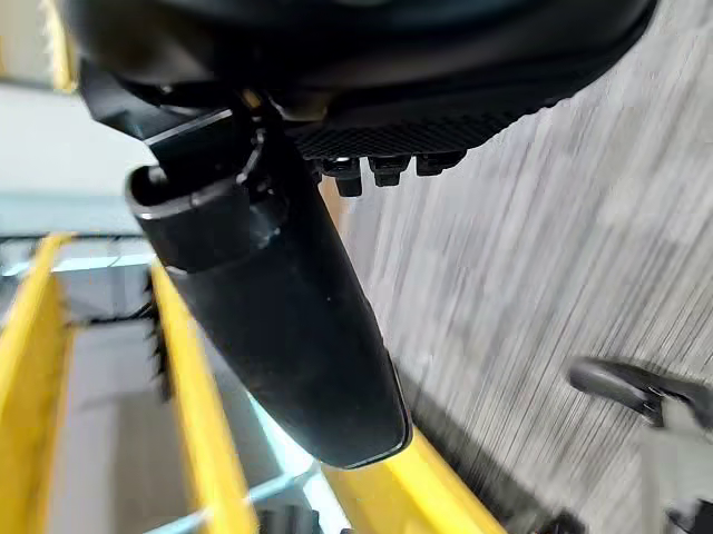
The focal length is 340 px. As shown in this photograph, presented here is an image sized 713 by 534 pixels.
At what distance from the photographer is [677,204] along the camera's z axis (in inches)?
19.21

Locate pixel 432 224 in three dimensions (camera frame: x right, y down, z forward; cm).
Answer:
(22.3, -15.2, 94.8)

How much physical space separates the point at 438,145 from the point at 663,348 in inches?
25.64

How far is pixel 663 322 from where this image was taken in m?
0.511

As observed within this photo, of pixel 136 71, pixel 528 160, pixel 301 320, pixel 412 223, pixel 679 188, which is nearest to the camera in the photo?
pixel 136 71

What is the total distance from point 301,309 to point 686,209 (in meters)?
0.648

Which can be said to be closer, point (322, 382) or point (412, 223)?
point (322, 382)

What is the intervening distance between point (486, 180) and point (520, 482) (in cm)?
67.4

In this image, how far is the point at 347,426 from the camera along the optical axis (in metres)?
0.086

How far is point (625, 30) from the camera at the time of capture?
42 millimetres

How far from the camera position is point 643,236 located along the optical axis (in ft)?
1.728

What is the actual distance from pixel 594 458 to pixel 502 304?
32.2 cm

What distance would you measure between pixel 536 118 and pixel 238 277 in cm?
78.4

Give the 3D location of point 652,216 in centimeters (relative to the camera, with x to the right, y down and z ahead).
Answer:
(46.0, -9.5, 51.6)

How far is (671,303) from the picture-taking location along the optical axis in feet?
1.646

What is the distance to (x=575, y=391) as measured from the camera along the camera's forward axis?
62.7 cm

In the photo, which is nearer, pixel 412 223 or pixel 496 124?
pixel 496 124

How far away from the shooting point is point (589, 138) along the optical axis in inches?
22.98

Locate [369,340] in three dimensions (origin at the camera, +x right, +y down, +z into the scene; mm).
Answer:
(4, 15, 82)

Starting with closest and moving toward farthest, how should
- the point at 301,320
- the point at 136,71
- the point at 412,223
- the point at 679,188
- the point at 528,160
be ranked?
the point at 136,71, the point at 301,320, the point at 679,188, the point at 528,160, the point at 412,223

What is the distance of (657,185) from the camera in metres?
0.507

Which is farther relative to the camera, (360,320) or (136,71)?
(360,320)

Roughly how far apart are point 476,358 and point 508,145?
0.495 metres
